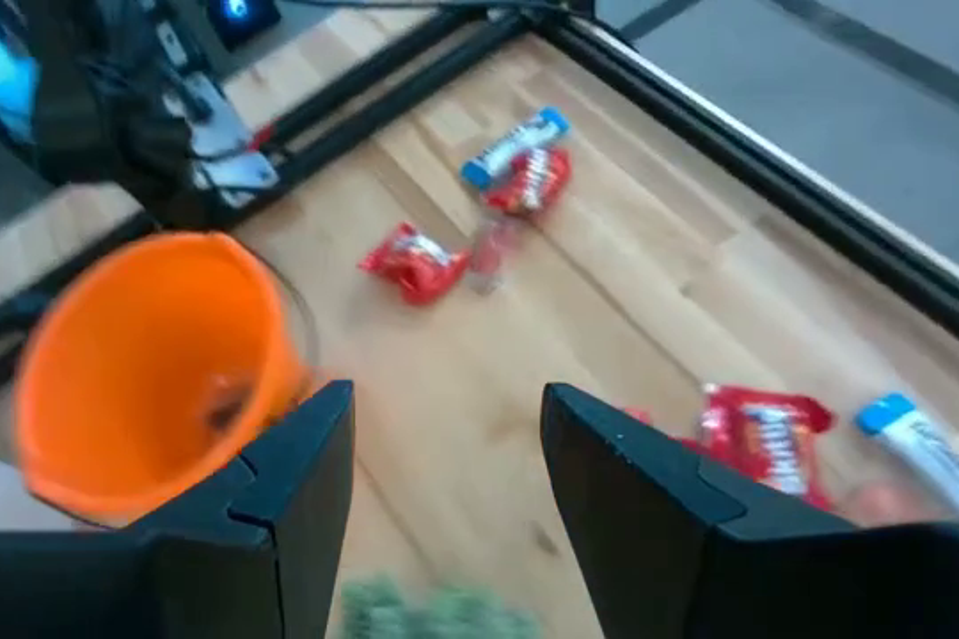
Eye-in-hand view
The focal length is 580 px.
If the orange bucket at pixel (160, 334) were shoved to the left across the picture, would it head toward the edge or the middle?

the edge

Measuring x from the photo's centre, increasing to the left, is the orange bucket at pixel (160, 334)'s horizontal error negative or positive?

positive

